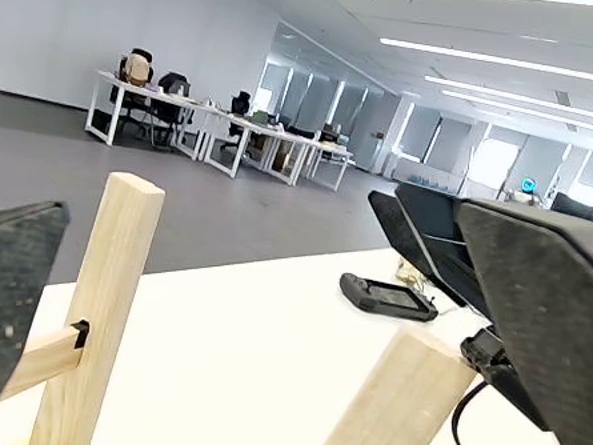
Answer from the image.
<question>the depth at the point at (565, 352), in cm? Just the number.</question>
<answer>6.4</answer>
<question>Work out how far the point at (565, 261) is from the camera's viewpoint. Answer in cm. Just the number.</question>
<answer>6.4</answer>
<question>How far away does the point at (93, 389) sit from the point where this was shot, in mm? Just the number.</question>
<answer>238</answer>
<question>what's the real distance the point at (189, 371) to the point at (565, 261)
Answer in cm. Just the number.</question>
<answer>45.9</answer>
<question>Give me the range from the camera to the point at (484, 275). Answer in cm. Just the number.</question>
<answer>8.6</answer>
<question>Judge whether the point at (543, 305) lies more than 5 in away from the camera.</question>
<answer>no</answer>
